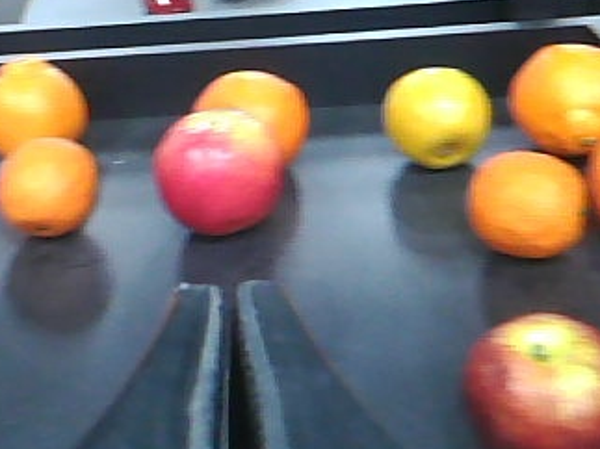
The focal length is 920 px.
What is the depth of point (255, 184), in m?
0.65
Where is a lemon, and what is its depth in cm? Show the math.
Position in the image: (437, 110)
Edge pixels: (383, 117), (491, 117)
Apparent size = 491 − 383 = 108 px
Actual size ≈ 8.8 cm
Distance from the camera = focal length × actual size ÷ apparent size = 920 × 8.8 ÷ 108 = 75.0 cm
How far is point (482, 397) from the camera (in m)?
0.44
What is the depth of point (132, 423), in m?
0.08
